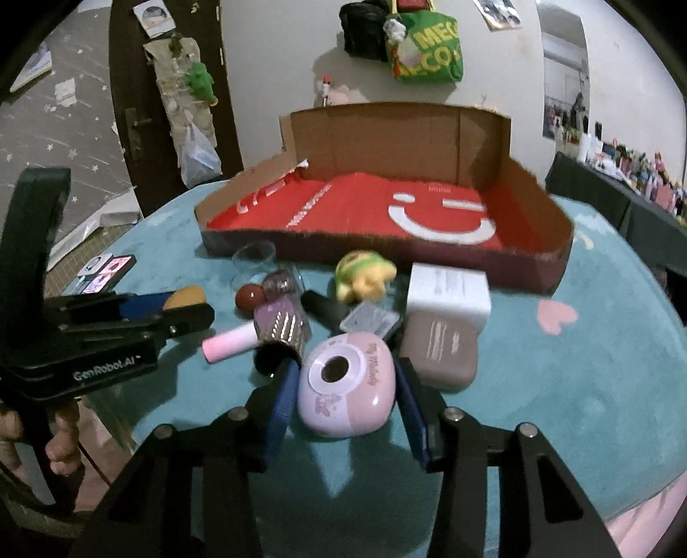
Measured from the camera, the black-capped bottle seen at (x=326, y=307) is 18.2 centimetres away.
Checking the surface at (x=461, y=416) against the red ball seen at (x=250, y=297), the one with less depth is the surface at (x=461, y=416).
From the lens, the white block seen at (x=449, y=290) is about 16.8 centimetres away.
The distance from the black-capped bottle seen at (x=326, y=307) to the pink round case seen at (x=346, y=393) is 8.9 centimetres.
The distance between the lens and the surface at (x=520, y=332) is 16.1 centimetres.
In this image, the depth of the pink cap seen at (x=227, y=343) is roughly 16.5 centimetres.
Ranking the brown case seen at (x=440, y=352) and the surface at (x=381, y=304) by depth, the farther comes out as the surface at (x=381, y=304).
